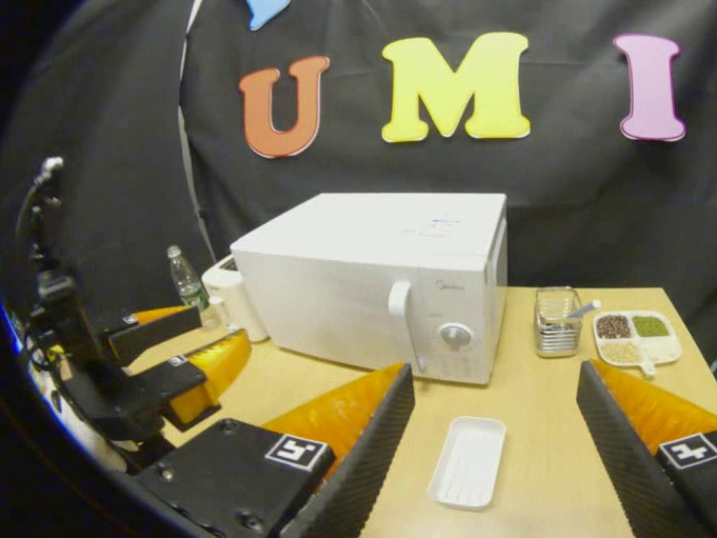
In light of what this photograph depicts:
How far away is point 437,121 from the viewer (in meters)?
0.72

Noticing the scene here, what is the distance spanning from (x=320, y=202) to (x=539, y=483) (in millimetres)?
705

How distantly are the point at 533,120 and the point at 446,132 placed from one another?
0.21 metres

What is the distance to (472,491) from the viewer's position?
0.30m

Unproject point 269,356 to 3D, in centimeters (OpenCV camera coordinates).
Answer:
(-19.3, 19.5, 64.8)

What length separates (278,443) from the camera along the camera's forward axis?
8.5 cm

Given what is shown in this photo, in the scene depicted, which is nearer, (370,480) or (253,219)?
(370,480)

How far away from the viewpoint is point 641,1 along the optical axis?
1.031 ft

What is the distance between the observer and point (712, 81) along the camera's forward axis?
31.2 centimetres

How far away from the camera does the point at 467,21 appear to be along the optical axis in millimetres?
571

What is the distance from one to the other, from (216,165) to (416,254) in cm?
99.2

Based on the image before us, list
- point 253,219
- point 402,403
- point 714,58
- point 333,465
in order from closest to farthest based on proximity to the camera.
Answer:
1. point 333,465
2. point 402,403
3. point 714,58
4. point 253,219

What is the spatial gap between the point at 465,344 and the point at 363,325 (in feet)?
0.50

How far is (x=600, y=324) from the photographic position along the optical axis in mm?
497

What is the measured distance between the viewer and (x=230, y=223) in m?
1.19

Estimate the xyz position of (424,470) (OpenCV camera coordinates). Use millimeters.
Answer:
(54, 294, 359)

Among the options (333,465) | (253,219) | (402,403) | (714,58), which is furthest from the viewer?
(253,219)

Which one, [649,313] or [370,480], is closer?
[370,480]

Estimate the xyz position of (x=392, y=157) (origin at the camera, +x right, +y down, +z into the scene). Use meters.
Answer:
(0.073, -0.318, 0.814)

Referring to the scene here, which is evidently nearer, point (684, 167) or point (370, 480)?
point (370, 480)

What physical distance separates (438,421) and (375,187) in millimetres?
664

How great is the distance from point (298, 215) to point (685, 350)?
80.8 cm

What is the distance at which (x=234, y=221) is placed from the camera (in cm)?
117.7
